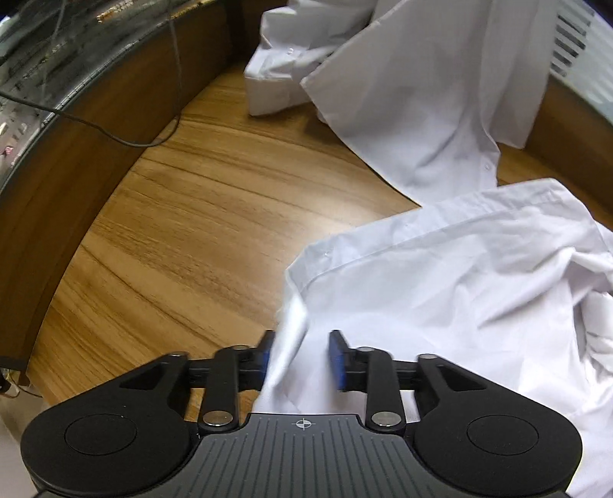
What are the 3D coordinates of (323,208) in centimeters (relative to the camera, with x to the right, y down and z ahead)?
(1.2, -5.4, 26.3)

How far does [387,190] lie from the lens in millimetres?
269

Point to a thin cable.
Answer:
(140,145)

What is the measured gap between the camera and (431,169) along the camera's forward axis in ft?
0.874

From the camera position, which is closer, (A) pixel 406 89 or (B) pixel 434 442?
(B) pixel 434 442

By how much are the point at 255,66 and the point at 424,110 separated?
186 mm

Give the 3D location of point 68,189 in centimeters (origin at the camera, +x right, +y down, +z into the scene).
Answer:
(-25.7, -8.2, 21.7)

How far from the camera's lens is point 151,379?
0.079 metres

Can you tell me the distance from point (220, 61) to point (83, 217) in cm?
28.5

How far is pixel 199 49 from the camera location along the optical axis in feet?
0.940

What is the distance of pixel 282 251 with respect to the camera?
9.77 inches

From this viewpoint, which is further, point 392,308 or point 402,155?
point 402,155

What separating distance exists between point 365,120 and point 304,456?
0.952 ft

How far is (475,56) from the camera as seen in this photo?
202 millimetres

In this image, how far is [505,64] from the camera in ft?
0.644

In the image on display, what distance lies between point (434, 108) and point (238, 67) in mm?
291

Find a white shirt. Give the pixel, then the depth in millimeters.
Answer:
(479, 291), 198 millimeters

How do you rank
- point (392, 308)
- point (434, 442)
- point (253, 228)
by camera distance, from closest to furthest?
1. point (434, 442)
2. point (392, 308)
3. point (253, 228)

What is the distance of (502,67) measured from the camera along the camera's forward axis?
20.1 cm
